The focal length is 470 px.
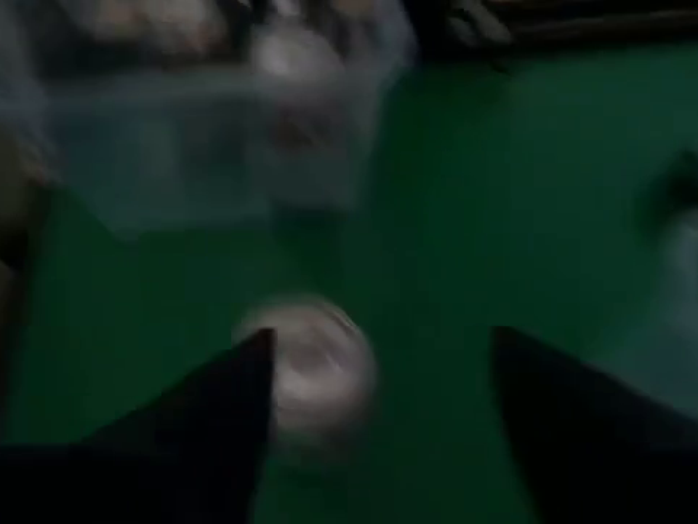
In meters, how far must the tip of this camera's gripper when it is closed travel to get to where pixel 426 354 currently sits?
0.229

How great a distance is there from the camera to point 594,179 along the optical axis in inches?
16.14

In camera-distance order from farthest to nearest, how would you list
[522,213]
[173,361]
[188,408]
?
[522,213]
[173,361]
[188,408]

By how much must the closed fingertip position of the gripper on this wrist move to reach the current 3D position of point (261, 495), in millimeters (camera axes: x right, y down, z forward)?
(-58, 121, 172)

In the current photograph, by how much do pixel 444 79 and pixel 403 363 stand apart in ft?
0.975

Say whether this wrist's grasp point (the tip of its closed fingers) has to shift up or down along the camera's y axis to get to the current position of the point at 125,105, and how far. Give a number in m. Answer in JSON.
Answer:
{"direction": "up", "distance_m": 0.108}

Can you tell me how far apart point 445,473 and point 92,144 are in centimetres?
29.7

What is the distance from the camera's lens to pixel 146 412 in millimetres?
65

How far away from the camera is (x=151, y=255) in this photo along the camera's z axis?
0.367 meters

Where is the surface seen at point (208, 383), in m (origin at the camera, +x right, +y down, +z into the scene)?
(-0.023, 0.019, 0.075)

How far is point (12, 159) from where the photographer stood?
41.8 centimetres

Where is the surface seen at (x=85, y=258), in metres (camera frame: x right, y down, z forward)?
(-0.208, -0.003, 0.365)

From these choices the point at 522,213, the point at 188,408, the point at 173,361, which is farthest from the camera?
the point at 522,213

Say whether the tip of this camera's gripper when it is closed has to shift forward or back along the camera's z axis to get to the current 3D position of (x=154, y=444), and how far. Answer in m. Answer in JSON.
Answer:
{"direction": "back", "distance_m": 0.053}

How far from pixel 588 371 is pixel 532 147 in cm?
38.8

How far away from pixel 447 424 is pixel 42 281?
314 millimetres

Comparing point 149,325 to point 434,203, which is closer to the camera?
point 149,325

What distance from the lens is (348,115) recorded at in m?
0.295

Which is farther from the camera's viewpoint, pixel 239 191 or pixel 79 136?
pixel 239 191

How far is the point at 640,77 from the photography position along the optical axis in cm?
47.7

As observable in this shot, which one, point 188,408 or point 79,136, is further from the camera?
point 79,136

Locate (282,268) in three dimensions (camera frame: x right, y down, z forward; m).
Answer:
(-0.051, 0.005, 0.363)

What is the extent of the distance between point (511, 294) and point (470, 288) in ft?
0.096

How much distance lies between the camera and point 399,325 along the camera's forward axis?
13.38 inches

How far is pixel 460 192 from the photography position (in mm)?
402

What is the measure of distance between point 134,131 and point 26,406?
196 millimetres

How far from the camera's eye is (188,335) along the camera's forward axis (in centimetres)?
33.3
